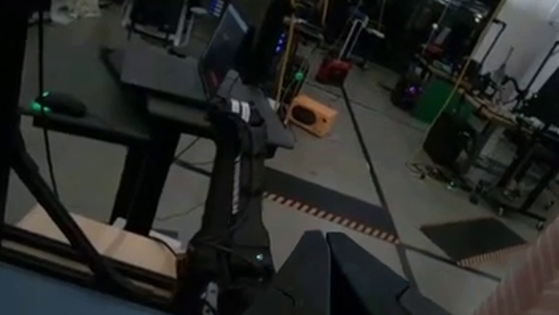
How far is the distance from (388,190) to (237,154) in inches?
131.26

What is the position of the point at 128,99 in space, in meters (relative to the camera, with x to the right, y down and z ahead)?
(-0.472, -0.181, 1.358)

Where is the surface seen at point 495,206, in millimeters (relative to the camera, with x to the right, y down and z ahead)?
(2263, 515, 4430)

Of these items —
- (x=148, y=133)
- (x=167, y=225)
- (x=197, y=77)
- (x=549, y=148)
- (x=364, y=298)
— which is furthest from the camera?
(x=549, y=148)

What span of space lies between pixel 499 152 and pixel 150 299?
4719mm

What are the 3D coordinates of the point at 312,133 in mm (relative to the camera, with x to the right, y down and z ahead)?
(338, -239, 4400)

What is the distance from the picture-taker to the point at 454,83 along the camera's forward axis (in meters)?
5.401

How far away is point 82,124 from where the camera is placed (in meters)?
1.152

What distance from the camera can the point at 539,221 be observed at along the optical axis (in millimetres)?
4483

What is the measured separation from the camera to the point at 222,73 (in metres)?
1.293

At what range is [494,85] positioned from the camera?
5155mm

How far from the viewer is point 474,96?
4879 mm

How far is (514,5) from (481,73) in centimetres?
91.3

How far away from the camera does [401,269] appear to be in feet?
9.208

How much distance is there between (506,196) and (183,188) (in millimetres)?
3458

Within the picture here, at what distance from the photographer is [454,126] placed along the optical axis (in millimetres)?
4760

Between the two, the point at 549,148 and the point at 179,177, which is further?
the point at 549,148

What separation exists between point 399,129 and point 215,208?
16.915ft

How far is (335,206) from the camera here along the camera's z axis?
126.90 inches

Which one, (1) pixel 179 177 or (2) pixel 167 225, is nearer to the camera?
(2) pixel 167 225

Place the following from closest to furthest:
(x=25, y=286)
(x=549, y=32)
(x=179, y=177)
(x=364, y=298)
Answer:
(x=364, y=298), (x=25, y=286), (x=179, y=177), (x=549, y=32)

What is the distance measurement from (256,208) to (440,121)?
15.402 ft

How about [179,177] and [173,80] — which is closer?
[173,80]
